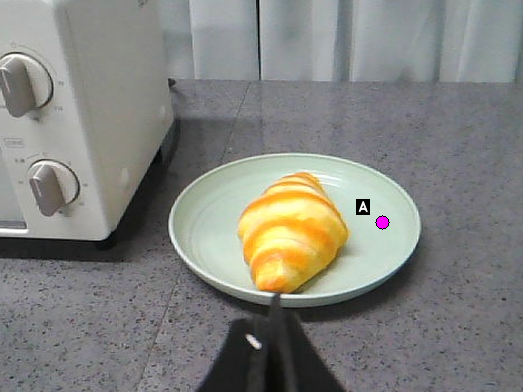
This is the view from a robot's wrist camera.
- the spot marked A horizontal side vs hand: Right
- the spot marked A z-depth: 17.6 inches
